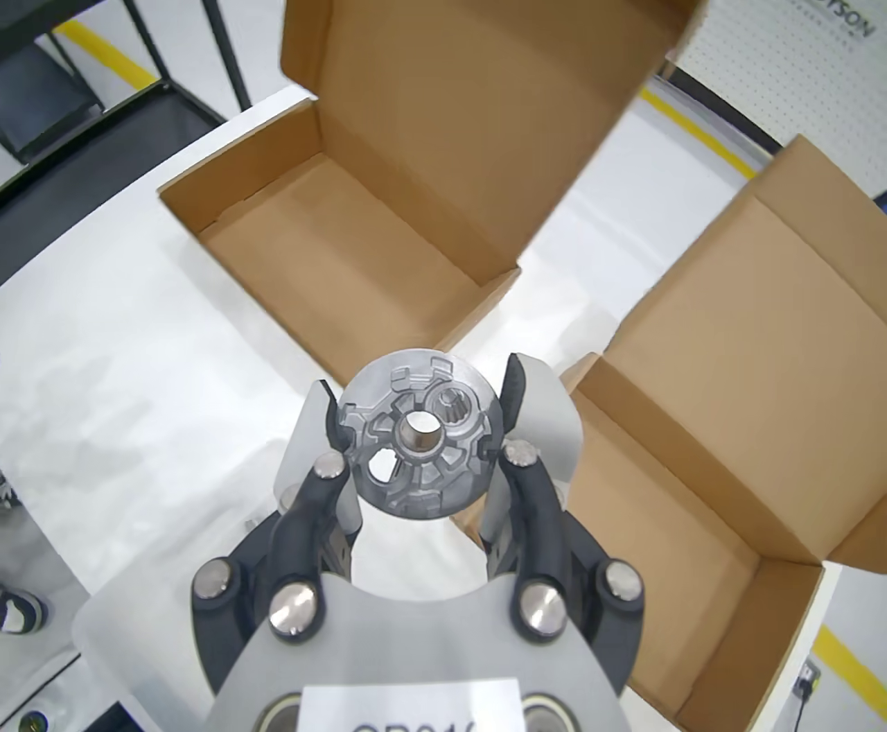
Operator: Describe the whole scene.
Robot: A two-fingered gripper holds a round grey metal part above a white-covered table. Two open, empty cardboard boxes sit on the table with their lids raised. Around the table are a dark cart and a pale floor with yellow lines.
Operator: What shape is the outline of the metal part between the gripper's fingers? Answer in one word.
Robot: Round
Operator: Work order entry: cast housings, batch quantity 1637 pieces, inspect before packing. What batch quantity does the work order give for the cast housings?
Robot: The work order gives a batch quantity of 1637 pieces.
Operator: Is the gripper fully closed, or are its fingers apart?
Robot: The gripper's fingers are apart, with a metal part between them.
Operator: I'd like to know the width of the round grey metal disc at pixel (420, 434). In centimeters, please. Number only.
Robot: 4.9
